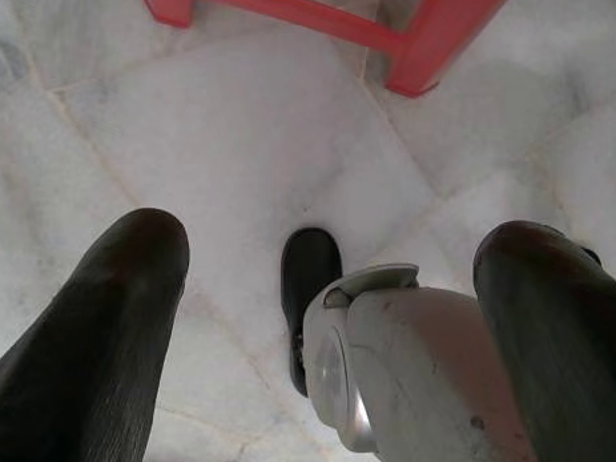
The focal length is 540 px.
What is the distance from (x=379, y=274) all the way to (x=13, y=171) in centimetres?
45.8

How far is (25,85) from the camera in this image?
0.576m

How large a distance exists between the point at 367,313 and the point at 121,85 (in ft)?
1.469

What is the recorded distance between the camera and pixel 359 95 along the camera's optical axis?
61.4 cm

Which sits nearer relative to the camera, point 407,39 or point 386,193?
point 407,39

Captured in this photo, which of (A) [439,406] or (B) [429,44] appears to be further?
(B) [429,44]

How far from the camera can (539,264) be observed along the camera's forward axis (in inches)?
3.42

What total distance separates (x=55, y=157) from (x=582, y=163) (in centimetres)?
61.0

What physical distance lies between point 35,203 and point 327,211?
0.327 meters

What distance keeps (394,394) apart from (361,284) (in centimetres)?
14.2

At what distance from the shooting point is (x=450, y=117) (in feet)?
2.056

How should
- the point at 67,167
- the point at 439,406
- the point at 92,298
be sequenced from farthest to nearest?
1. the point at 67,167
2. the point at 439,406
3. the point at 92,298

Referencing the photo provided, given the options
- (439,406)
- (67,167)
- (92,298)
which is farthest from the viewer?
(67,167)

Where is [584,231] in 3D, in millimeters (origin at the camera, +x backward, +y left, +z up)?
(-655, -333, 0)

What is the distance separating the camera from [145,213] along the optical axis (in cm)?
9.9

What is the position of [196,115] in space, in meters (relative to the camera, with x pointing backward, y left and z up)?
(-0.595, 0.125, 0.129)

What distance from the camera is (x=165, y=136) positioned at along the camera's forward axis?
594 mm

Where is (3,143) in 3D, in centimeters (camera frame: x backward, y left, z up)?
(-57.9, 33.5, 9.7)

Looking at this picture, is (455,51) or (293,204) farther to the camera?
(293,204)

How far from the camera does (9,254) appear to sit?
1.934ft

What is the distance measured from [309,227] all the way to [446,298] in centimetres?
39.9

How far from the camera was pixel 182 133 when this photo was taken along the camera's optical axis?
0.596 meters

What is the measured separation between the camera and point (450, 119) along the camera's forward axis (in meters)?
0.627
